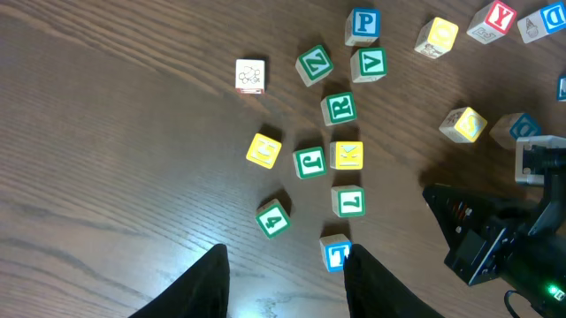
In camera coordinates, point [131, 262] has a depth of 13 inches.
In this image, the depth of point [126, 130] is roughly 13 inches.
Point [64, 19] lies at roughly 12 inches from the camera.
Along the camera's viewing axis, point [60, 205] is 13 inches out.
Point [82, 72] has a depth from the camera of 13 inches.
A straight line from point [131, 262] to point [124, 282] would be 1 inch long.
